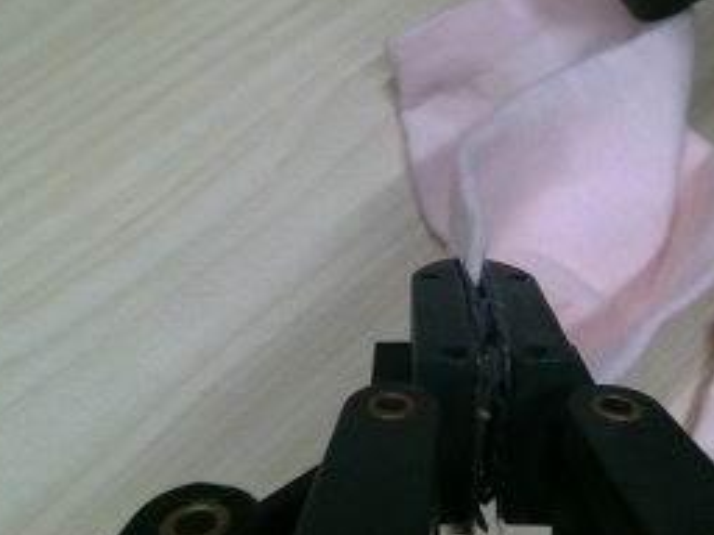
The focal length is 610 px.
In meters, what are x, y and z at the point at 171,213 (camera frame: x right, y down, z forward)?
(-0.048, -0.014, 0.165)

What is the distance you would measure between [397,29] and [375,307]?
0.087 m

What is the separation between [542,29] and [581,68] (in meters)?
0.048

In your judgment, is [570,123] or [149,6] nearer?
[570,123]

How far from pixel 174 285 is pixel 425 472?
113mm

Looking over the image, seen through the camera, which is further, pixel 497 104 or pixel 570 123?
pixel 497 104

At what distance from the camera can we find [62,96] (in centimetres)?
17.7

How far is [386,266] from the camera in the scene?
0.519 feet

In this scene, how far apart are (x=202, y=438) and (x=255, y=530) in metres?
0.093

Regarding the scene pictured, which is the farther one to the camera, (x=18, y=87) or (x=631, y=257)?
(x=18, y=87)

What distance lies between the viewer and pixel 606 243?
0.133 meters

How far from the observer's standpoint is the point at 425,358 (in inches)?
3.14

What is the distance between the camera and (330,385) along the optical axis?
0.488 feet

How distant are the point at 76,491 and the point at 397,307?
0.086 m

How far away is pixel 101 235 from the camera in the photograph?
0.163 metres

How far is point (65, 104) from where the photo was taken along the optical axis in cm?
17.7

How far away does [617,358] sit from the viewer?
0.407 ft

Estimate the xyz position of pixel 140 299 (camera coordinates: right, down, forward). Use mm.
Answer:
(-54, 8, 157)

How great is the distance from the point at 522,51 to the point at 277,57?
0.071m

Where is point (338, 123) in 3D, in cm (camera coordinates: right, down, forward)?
(-0.5, -4.0, 17.3)

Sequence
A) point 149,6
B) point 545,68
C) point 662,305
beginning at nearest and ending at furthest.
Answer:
point 662,305, point 545,68, point 149,6

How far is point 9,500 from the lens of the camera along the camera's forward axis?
0.470 ft

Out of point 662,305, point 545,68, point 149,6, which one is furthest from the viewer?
point 149,6
